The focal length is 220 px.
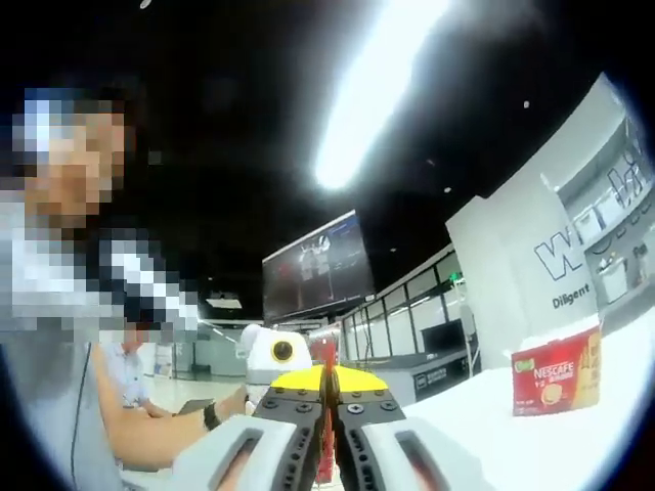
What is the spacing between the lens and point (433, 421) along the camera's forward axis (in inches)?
17.68

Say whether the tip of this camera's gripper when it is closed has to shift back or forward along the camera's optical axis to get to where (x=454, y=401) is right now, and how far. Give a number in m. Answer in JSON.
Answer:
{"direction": "forward", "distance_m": 0.434}

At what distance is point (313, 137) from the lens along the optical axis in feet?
5.619

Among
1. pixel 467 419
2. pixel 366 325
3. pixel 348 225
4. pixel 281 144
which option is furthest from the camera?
pixel 366 325

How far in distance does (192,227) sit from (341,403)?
316.0cm

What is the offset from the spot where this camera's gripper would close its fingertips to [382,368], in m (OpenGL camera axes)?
(0.664, -1.252, -2.327)

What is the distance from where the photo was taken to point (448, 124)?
1514mm

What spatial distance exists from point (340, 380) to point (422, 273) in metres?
4.561

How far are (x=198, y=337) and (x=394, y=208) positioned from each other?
205.39 inches

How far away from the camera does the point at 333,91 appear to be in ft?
4.296

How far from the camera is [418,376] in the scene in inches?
75.00

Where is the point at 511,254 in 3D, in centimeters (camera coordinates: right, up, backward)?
(212.8, 12.9, -186.0)

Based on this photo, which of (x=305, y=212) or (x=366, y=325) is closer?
(x=305, y=212)

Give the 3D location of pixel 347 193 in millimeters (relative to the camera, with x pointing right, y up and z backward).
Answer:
(215, 816, -2376)

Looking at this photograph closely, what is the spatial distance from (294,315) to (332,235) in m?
0.374

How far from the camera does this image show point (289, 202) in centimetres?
241.6

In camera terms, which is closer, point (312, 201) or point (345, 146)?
point (345, 146)

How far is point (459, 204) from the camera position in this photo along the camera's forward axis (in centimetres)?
252.7

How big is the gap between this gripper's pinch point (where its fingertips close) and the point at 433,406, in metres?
0.740

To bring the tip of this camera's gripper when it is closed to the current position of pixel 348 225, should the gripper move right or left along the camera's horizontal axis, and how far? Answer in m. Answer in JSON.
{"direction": "right", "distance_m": 0.065}

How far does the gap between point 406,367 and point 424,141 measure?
234.7 cm

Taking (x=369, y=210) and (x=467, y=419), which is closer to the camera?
(x=467, y=419)

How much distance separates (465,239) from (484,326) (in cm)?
117.8

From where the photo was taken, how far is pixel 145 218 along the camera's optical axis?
2.170 m

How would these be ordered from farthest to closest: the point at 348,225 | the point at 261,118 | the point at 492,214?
1. the point at 492,214
2. the point at 261,118
3. the point at 348,225

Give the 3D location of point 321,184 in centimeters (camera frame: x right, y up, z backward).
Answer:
(-7.3, 87.3, -223.4)

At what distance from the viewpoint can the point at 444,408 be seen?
1.726 feet
